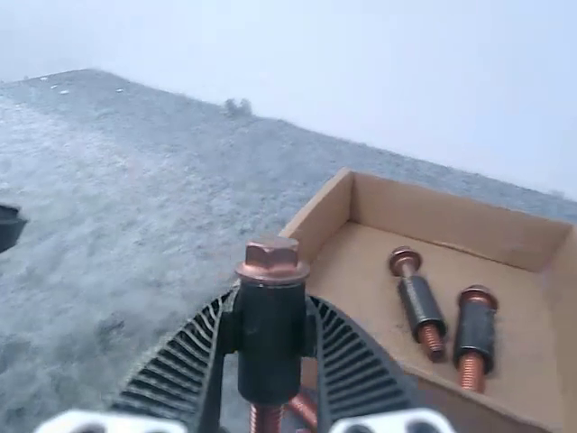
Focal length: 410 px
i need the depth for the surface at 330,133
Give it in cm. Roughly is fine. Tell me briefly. Relative to the camera, the surface at 330,133 sits at a depth of 46 centimetres.
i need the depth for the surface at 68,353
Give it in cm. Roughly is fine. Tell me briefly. Relative to the camera, the surface at 68,353 sits at a depth of 19 centimetres.
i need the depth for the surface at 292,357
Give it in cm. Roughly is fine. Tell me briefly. Relative to the camera, the surface at 292,357 sits at a depth of 12 centimetres.
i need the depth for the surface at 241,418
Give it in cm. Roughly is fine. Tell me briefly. Relative to the camera, the surface at 241,418 sits at a depth of 17 centimetres.
